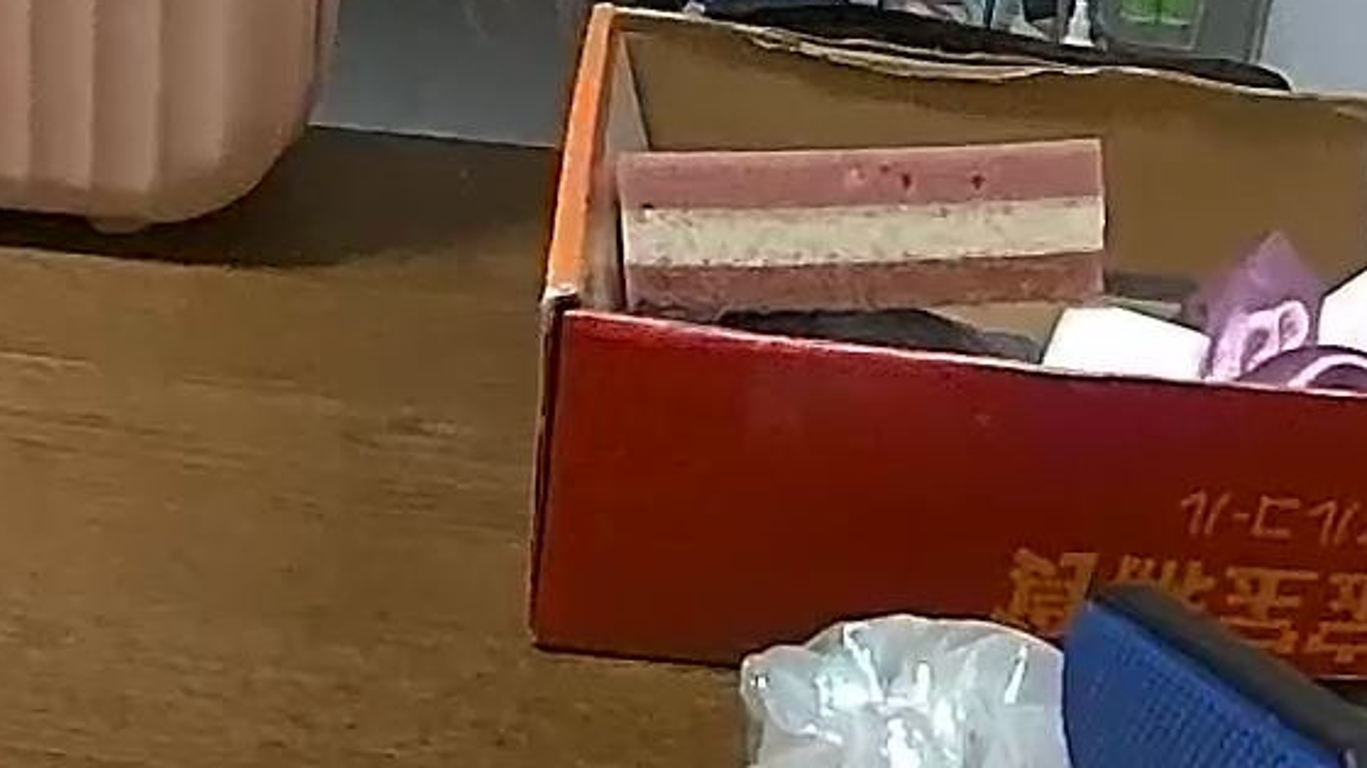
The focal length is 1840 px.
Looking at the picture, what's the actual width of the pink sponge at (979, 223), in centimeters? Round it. 3cm, roughly.
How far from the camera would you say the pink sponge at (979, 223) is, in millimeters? It's 360mm away.
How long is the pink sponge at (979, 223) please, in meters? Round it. It measures roughly 0.10m.
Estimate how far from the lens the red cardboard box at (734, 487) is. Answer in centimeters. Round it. 32cm from the camera.
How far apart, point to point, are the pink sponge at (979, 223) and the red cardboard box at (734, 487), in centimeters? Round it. Approximately 8cm.
